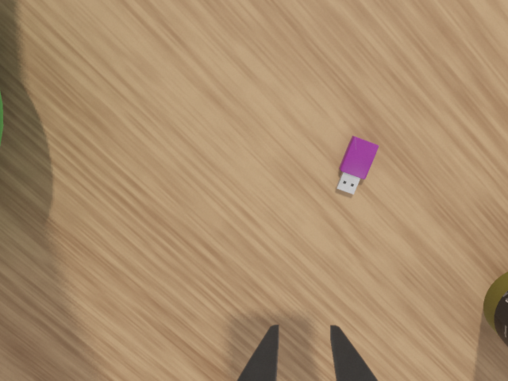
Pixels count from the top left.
Q1. how much the gripper must go left-right, up-down and front-back for touching the USB stick?
a) 3.6 cm right, then 3.7 cm down, then 11.7 cm forward
b) 3.6 cm right, then 3.7 cm up, then 11.7 cm forward
c) 3.6 cm left, then 3.7 cm down, then 11.7 cm forward
d) 3.6 cm left, then 3.7 cm up, then 11.7 cm forward
A1. b

Q2. How far past the fingertips, in the pointing direction, is pixel (x=458, y=54)?
a) 12.7 cm
b) 6.5 cm
A2. a

Q3. In the eye-in-hand camera, how far vertically is pixel (x=458, y=54) from the gripper's approach line?
a) 10.3 cm down
b) 10.3 cm up
A3. b

Q4. In the wrist image, what vertical offset does pixel (x=29, y=175) have from the end effector's pointing axis?
a) 2.7 cm down
b) 2.7 cm up
A4. b

Q5. Would you need to slide right to line up with pixel (x=458, y=54)?
a) Yes
b) No
A5. a

Q6. How far should you strafe to line up with pixel (x=29, y=175)?
a) 18.1 cm right
b) 18.1 cm left
A6. b

Q7. I need the approach-axis distance from the fingertips to pixel (x=29, y=175).
a) 6.9 cm
b) 12.8 cm
c) 3.7 cm
A7. b

